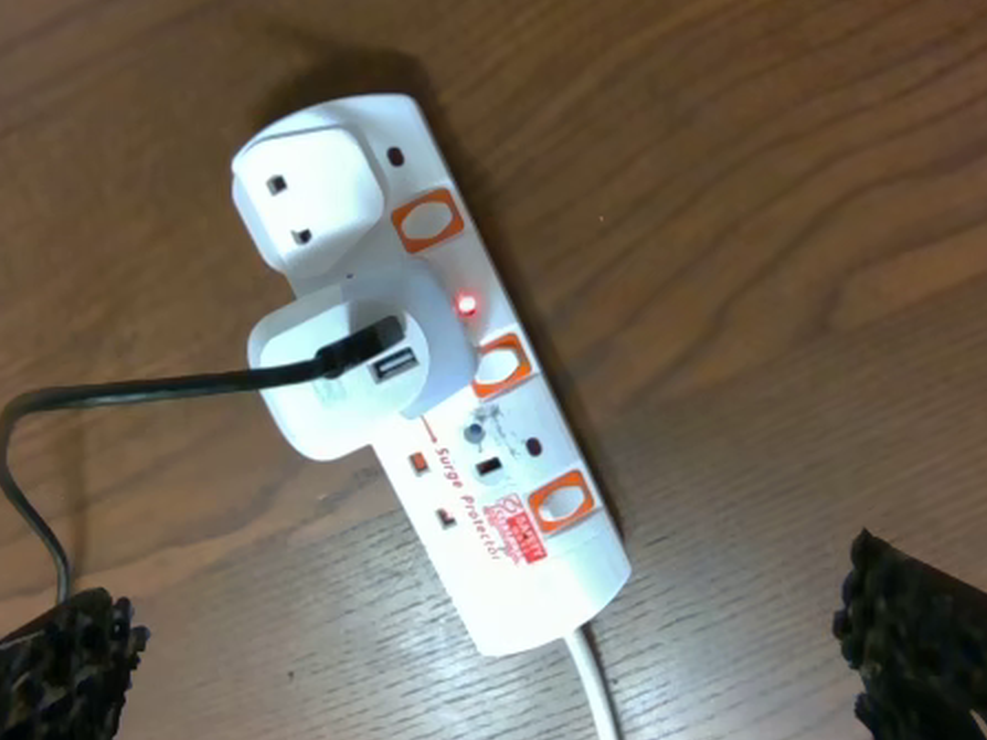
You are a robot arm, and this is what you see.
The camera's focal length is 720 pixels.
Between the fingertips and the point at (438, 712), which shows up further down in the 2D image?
The point at (438, 712)
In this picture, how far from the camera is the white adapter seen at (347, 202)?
Approx. 23.9 cm
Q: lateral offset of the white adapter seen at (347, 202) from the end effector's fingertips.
3.8 cm to the left
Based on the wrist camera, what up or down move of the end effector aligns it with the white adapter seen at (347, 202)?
2.1 cm up
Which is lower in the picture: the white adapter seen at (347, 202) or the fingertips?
The fingertips
